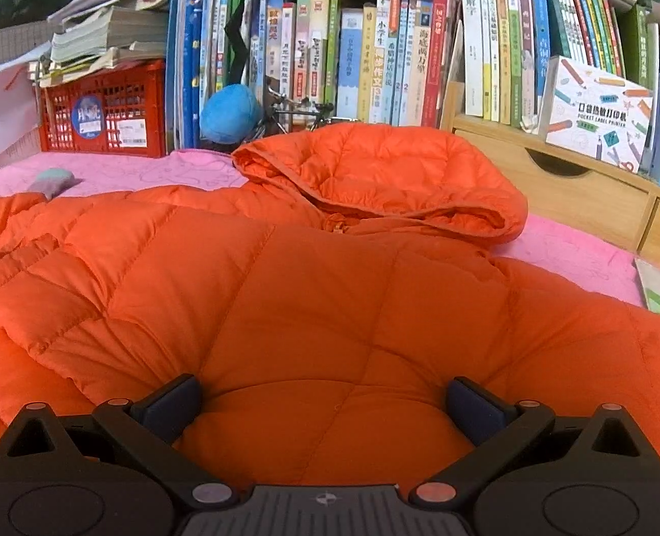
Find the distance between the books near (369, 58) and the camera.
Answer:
40.2 cm.
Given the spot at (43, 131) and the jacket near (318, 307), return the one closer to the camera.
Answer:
The jacket near (318, 307).
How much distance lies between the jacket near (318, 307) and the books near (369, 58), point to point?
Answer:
35.8 cm.
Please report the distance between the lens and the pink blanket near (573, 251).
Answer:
31.9 cm.
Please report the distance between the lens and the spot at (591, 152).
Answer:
30.9 cm.
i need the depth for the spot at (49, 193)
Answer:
34.7 cm.
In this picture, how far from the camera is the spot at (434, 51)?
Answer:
33.5 cm.
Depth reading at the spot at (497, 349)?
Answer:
15.4 cm.
